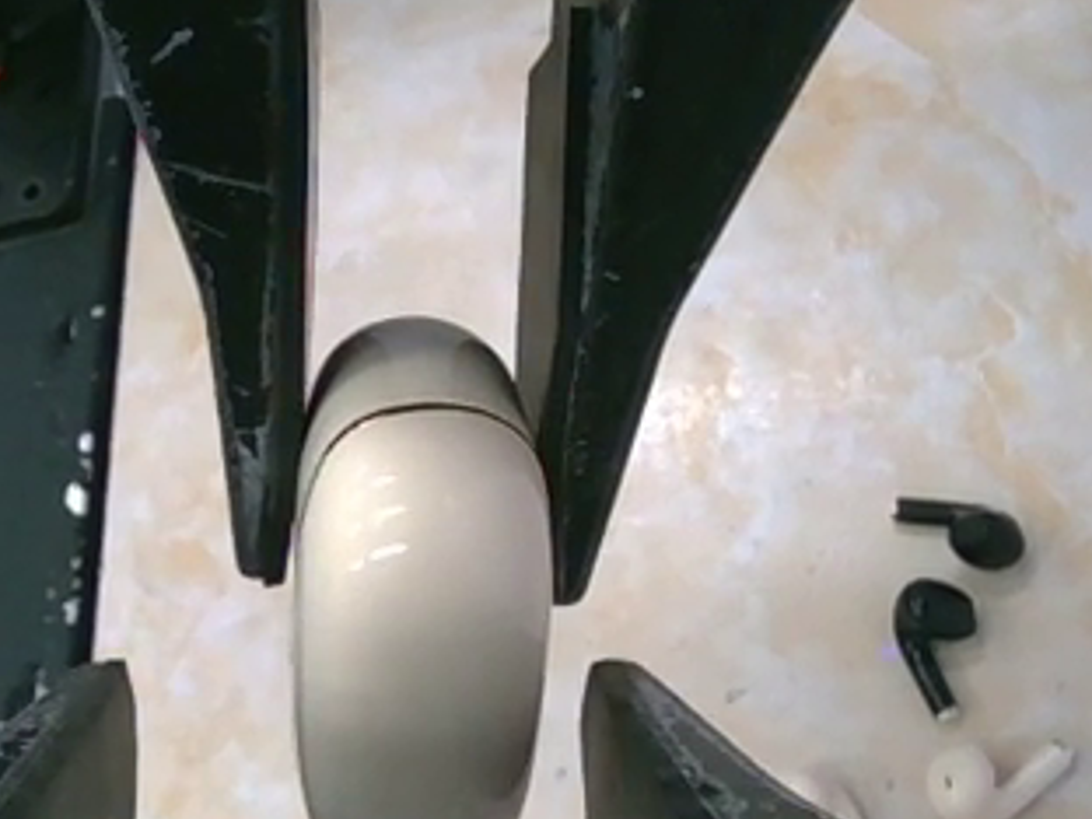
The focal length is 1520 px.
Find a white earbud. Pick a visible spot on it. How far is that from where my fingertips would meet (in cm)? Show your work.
Where the fingertips would meet: at (359, 700), depth ≈ 14.9 cm
White earbud: at (971, 796), depth ≈ 32.9 cm
Ahead = object depth − fingertip depth = 32.9 − 14.9 = 18.0 cm
Right of the fingertips ≈ 12.8 cm
Down from the fingertips ≈ 4.6 cm
Straight-line distance = √(ahead² + right² + down²) = √(18.0² + 12.8² + 4.6²) = 22.6 cm
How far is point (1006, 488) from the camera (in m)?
0.359
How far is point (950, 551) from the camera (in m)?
0.358
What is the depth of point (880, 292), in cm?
38.8
